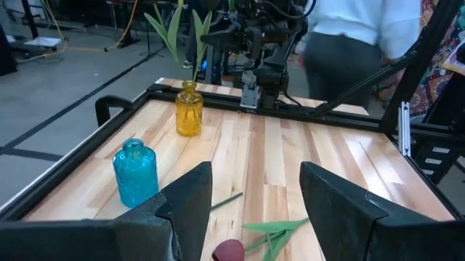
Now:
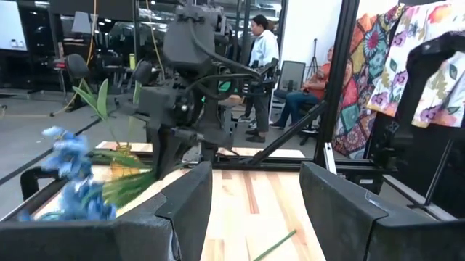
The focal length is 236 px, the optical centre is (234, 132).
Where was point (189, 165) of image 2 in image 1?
[246, 109]
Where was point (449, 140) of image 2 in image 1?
out of view
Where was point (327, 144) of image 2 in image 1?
[404, 103]
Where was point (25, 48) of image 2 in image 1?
out of view
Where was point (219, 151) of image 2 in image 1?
[279, 98]
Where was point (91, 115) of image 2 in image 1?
[140, 53]
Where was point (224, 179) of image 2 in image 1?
[283, 128]
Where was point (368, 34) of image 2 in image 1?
out of view
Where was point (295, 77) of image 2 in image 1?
hidden
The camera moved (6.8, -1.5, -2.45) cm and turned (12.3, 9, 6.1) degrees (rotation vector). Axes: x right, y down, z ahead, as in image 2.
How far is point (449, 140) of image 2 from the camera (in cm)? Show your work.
In image 1: out of view, so can't triangulate
Depth by eye ≈ 209.6 cm
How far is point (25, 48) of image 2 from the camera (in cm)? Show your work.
In image 1: out of view, so can't triangulate
Depth by eye ≈ 414.5 cm
